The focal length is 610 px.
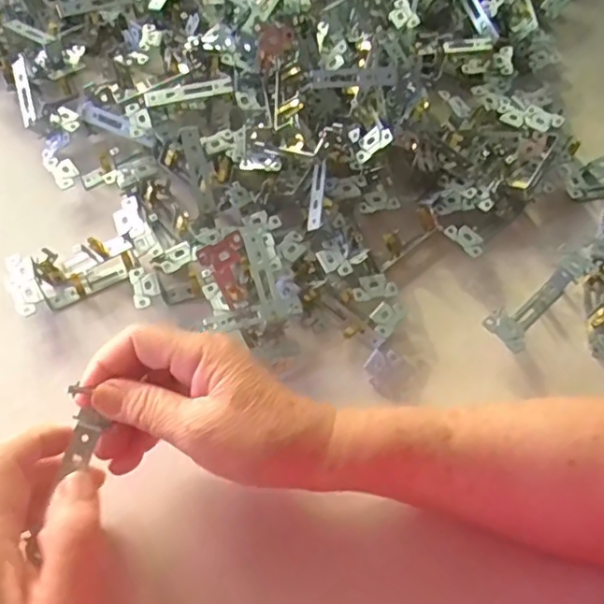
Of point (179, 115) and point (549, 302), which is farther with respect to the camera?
point (179, 115)

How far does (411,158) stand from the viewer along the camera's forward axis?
0.484 metres

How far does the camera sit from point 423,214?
48.5 cm

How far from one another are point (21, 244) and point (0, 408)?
13.3 centimetres

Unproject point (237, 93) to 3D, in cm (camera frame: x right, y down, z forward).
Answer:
(-5.2, -17.0, 49.7)

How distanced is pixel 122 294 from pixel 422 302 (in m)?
0.223

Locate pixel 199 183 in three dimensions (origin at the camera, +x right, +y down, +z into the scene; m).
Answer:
(-0.078, -0.090, 0.467)

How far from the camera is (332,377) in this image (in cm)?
43.2

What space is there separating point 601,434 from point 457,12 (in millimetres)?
434

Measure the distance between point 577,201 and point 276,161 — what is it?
9.97 inches

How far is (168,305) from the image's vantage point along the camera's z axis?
1.477 ft

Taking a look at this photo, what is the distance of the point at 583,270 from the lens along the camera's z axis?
46.3cm

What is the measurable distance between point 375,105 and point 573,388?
0.875ft

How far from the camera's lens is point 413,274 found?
478 millimetres

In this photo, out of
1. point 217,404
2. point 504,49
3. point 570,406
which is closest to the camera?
point 217,404

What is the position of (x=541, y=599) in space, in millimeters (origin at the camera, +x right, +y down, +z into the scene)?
(141, 175, 361)

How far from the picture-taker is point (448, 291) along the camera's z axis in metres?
0.471

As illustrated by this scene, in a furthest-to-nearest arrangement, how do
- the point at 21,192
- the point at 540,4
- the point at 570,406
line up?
the point at 540,4
the point at 21,192
the point at 570,406

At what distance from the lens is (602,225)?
0.496 metres

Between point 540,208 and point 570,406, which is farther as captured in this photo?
point 540,208

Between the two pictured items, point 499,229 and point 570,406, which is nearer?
point 570,406

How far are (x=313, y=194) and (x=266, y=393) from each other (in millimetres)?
191

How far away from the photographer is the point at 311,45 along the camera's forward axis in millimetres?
511
